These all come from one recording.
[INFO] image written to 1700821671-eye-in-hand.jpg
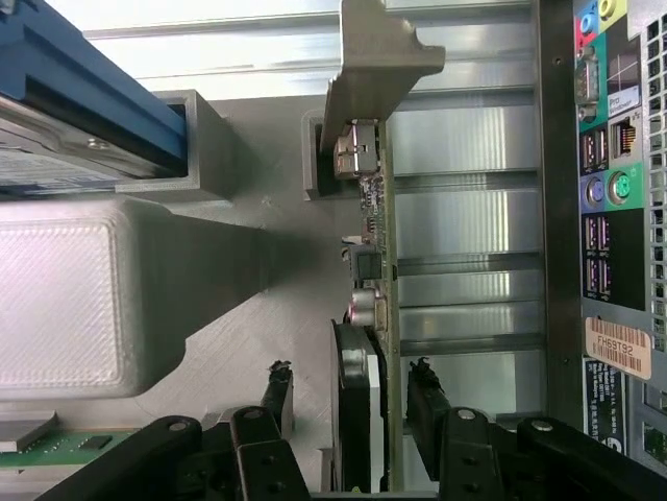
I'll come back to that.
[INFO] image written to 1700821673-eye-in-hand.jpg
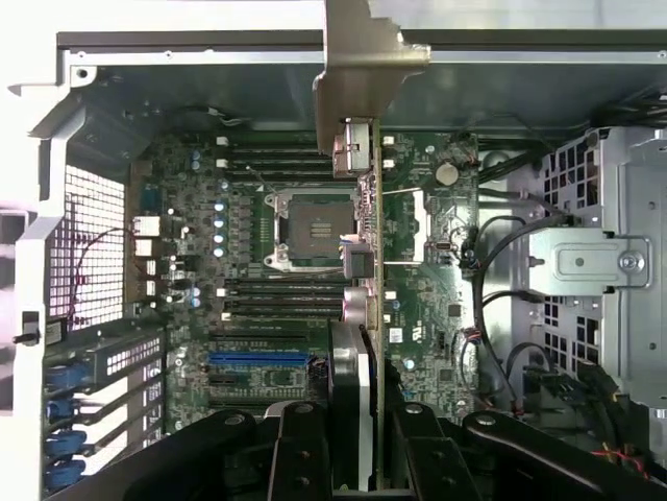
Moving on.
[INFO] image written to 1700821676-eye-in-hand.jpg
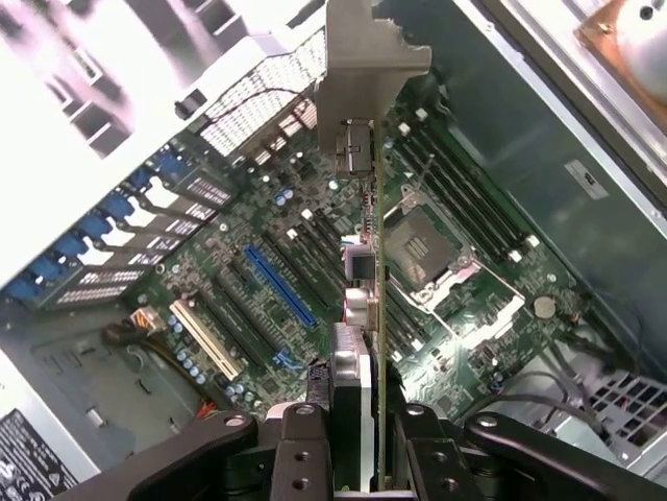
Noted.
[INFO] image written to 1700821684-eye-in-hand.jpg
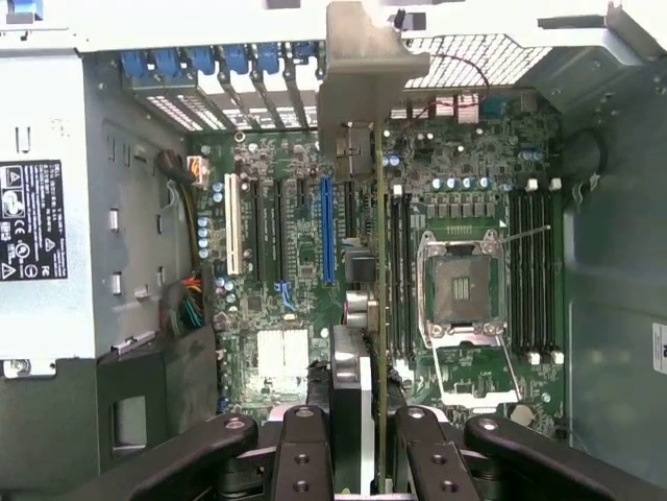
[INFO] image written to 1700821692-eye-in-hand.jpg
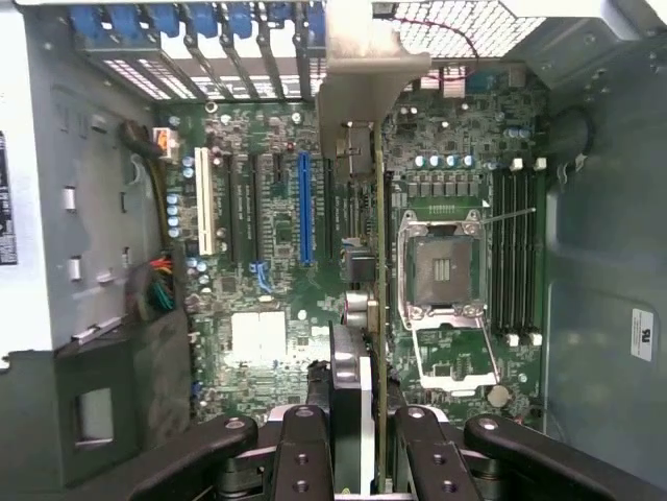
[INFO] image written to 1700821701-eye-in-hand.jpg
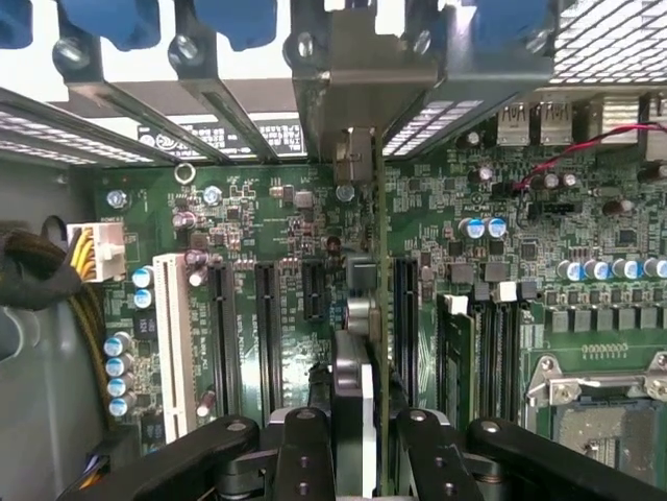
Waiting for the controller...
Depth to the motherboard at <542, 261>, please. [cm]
18.7
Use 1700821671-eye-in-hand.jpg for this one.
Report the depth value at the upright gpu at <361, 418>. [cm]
12.0
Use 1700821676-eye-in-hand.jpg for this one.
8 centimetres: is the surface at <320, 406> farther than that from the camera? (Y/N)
Y.
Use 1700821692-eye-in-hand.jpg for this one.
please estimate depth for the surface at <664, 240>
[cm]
22.3
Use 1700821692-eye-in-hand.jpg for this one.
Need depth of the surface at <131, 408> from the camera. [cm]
23.5
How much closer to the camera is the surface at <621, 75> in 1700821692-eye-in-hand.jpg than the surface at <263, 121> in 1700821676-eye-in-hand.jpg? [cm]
8.5
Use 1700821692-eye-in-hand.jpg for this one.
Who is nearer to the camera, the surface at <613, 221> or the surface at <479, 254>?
surface at <613, 221>
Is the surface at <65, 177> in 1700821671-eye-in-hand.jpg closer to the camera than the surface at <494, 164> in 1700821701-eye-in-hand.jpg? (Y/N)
Y.
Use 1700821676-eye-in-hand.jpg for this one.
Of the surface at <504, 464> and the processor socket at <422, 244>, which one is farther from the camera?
processor socket at <422, 244>
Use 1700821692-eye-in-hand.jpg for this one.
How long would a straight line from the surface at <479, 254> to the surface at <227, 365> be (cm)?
23.8
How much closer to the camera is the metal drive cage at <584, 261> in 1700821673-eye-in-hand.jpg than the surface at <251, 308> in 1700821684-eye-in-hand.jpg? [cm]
7.3
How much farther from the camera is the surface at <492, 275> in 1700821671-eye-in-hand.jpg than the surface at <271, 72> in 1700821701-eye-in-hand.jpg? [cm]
12.3
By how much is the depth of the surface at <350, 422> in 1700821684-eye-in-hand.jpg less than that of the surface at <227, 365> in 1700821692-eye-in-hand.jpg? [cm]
23.9
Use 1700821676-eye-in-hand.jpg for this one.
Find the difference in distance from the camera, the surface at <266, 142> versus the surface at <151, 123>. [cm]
13.3
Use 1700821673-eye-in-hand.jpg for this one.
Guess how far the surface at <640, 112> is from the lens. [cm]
28.7
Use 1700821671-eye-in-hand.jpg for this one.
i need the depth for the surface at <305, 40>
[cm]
19.8
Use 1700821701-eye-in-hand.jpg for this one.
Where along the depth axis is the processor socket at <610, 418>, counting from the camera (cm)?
19.2
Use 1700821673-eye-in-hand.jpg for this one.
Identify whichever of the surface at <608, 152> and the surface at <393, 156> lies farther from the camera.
surface at <393, 156>
